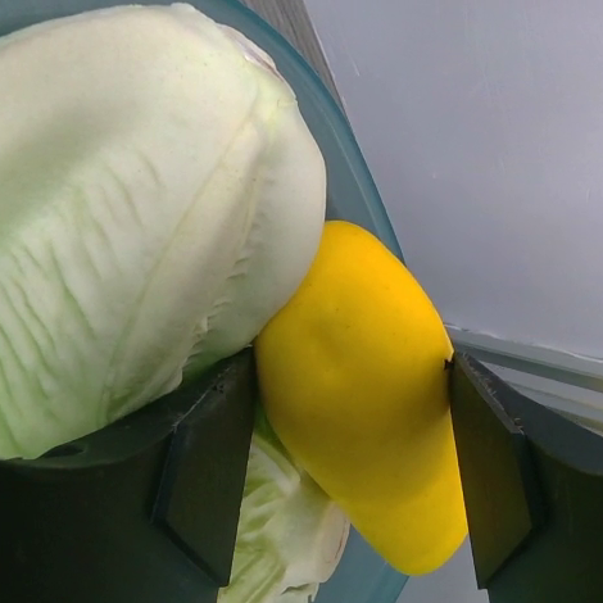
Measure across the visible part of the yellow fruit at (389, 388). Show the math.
Physical size ~ 5.5 cm
Opposite edges: (301, 466), (448, 337)
Apparent size = sqrt((448 - 301)**2 + (466 - 337)**2) = 196 px
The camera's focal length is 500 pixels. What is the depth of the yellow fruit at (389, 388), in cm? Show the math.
Distance from the camera = focal length * physical size / apparent size = 500 * 5.5 / 196 = 14.0 cm
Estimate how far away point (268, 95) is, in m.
0.111
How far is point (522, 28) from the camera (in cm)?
18.0
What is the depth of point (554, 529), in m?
0.073
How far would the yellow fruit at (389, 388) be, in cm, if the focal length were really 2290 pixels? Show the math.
Distance from the camera = focal length * physical size / apparent size = 2290 * 5.5 / 196 = 64.3 cm
